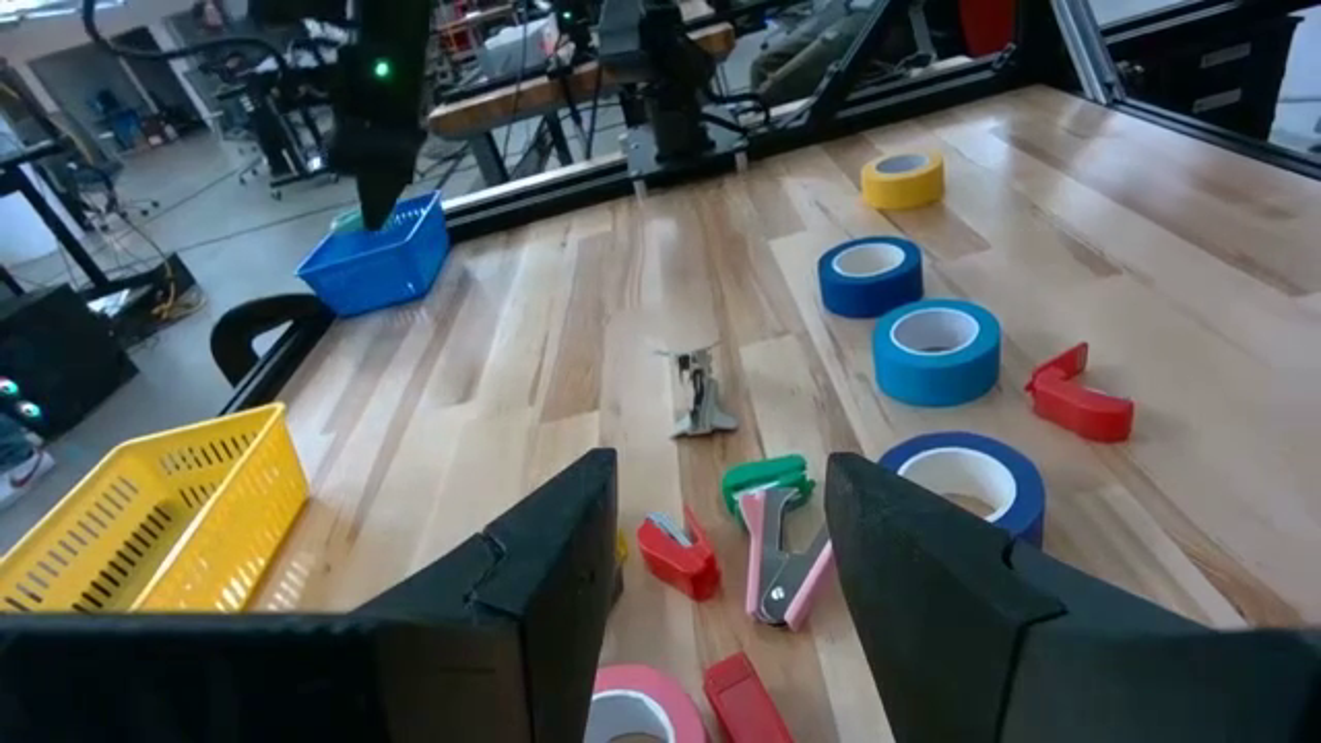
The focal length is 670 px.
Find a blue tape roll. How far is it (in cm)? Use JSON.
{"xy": [960, 463], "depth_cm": 26.6}
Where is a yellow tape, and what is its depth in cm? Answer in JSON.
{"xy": [900, 176], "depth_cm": 50.8}
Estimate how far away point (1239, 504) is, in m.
0.243
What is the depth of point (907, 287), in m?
0.396
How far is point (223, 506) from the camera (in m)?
0.322
